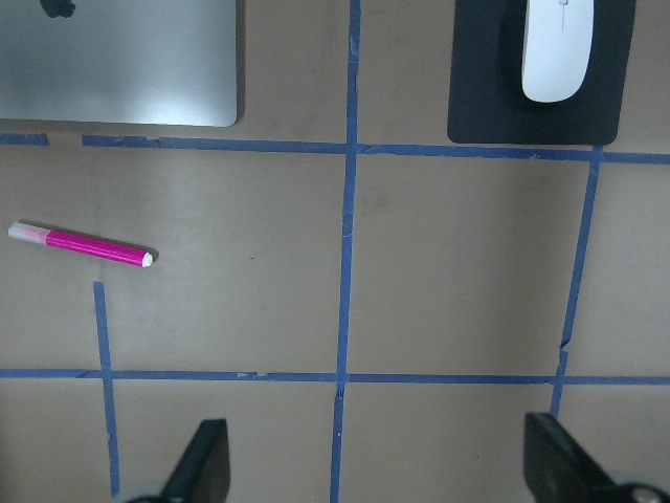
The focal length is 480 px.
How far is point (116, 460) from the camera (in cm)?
53.4
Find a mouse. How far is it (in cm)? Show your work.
Location: (559, 25)
Endpoints: (524, 48), (590, 53)
Size in the image = √((590 − 524)² + (53 − 48)²) = 66 px
Real size ≈ 5.9 cm
Distance = focal length × real size / size in the image = 480 × 5.9 / 66 = 42.9 cm
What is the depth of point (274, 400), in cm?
52.2
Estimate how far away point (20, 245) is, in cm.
47.1
